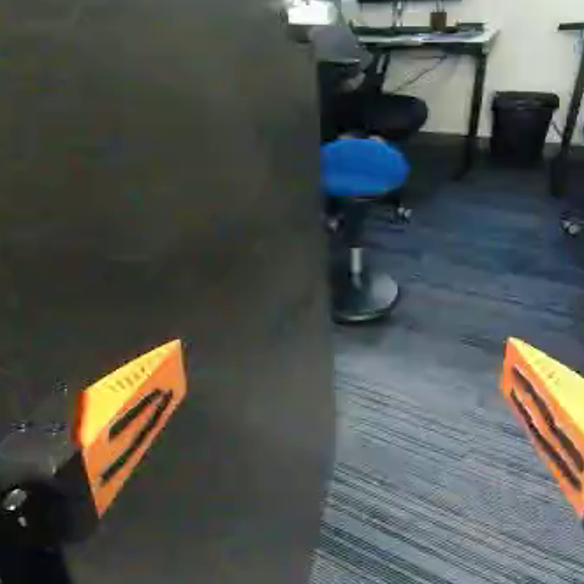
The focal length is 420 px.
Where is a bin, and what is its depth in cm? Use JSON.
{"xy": [523, 125], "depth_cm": 251.0}
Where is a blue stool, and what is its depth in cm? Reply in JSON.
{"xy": [363, 169], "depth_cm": 121.1}
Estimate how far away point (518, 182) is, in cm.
241.3
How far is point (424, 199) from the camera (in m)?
2.276
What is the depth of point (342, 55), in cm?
196.2
